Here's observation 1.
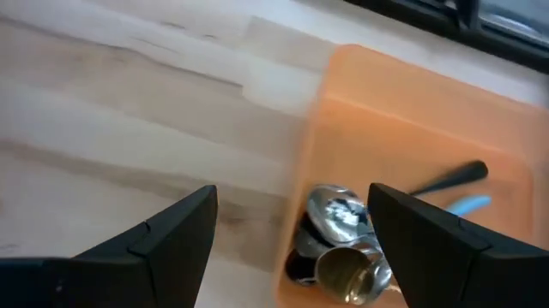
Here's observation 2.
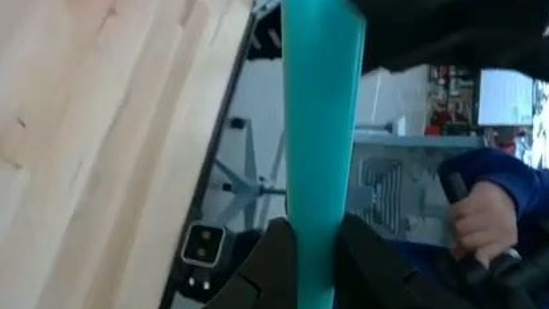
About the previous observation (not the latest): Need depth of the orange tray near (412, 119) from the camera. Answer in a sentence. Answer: The camera is 26.9 cm from the orange tray near (412, 119).
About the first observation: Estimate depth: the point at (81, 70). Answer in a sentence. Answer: That's 23.3 cm.
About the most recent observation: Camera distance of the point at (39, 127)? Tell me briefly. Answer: Estimated at 31.4 cm.
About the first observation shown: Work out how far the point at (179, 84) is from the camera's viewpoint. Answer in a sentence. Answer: I'd say 24.3 cm.
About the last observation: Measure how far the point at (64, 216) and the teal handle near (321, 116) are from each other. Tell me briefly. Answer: roughly 31.1 cm
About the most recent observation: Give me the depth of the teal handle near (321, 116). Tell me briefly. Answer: About 8.3 cm.
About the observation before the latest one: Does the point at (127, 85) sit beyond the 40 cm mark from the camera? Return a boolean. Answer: false
